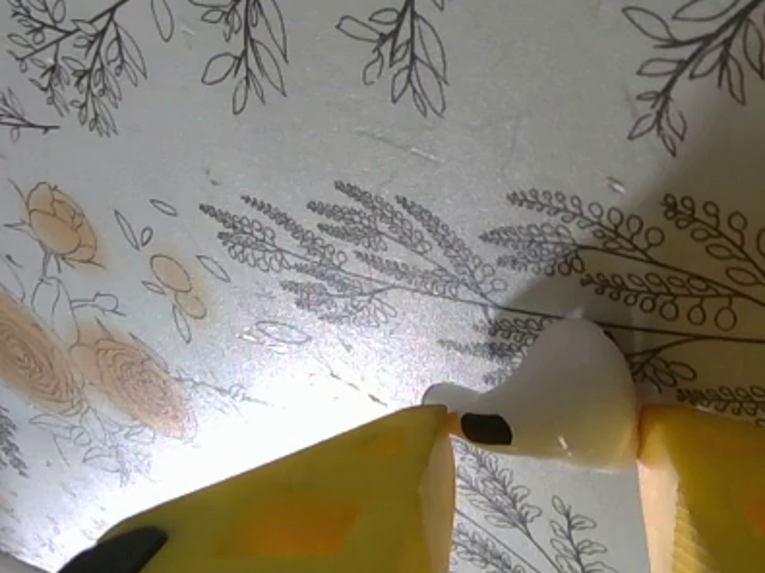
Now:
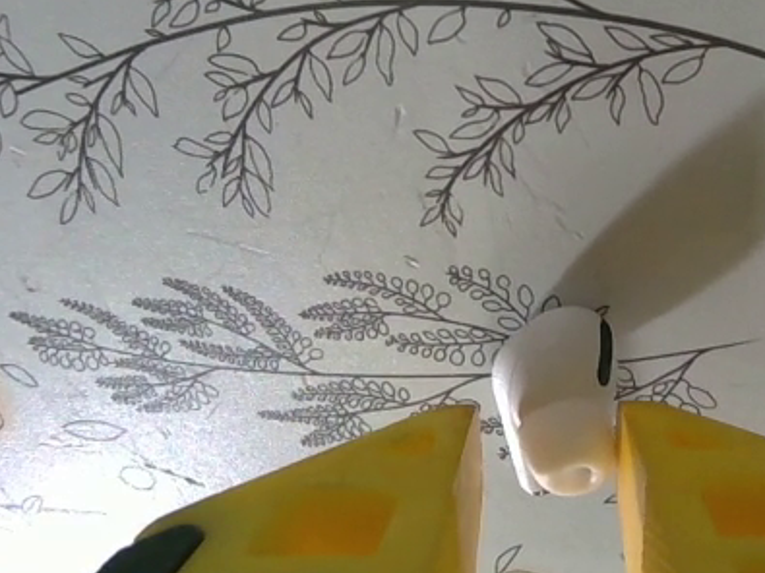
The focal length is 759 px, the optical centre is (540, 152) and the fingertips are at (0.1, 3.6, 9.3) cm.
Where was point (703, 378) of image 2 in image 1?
out of view
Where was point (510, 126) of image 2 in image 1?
[761, 3]
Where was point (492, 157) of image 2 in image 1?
[733, 48]
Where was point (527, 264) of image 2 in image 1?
out of view
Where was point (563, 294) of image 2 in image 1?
out of view
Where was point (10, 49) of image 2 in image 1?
out of view
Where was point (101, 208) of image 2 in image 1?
[270, 98]
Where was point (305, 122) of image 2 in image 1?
out of view
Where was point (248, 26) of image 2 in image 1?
out of view
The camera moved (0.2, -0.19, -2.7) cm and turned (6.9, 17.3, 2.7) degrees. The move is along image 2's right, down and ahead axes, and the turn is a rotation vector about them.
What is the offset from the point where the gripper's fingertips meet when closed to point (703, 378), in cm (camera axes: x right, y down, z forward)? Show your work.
Same point in image 1: out of view, so can't triangulate
Depth ≈ 10.6 cm
Right of the camera = (x - centre x) × depth / focal length = (703 - 540) × 10.6 / 759 = 2.3 cm
Down from the camera = (y - centre y) × depth / focal length = (378 - 152) × 10.6 / 759 = 3.2 cm
From the fingertips = (right, down, depth) - fingertips = (2.3, 3.2, 10.6) - (0.1, 3.6, 9.3) = (2.2, -0.4, 1.3) cm
Is that point where the fingertips would close? maybe
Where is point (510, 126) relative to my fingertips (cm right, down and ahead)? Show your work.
Same point in image 1: (761, 3)
Lens distortion: small
Without the rotation = (761, 3) rotated by (-6.9, -17.3, -2.7) degrees = (519, 96)
Parallax in y = 96 - 126 = -30 px
Pixels from centre = 96 - 152 = -56 px
Depth = (focal length × move down - pixels from centre × move ahead) / parallax = (759 × (-0.19) - (-56) × (-2.7)) / (-30) = (-144.21 - 151.2) / (-30) = -295.41 / (-30) = 9.8 cm
Right of the camera = (x - centre x) × depth / focal length = (510 - 540) × 9.8 / 759 = -0.4 cm
Down from the camera = (y - centre y) × depth / focal length = (126 - 152) × 9.8 / 759 = -0.3 cm
From the fingertips = (right, down, depth) - fingertips = (-0.4, -0.3, 9.8) - (0.1, 3.6, 9.3) = (-0.5, -3.9, 0.5) cm
Is that point where the fingertips would close? no
